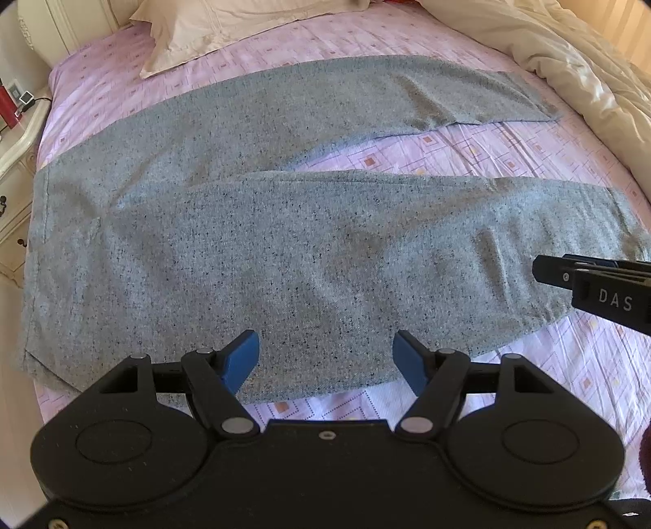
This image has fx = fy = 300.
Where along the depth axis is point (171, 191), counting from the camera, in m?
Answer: 0.262 m
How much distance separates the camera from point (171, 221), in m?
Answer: 0.254 m
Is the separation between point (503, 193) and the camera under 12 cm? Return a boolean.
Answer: false
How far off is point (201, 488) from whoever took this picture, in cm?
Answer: 4.0 cm
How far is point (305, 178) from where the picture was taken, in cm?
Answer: 27.4 cm
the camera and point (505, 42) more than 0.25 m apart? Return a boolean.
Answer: true
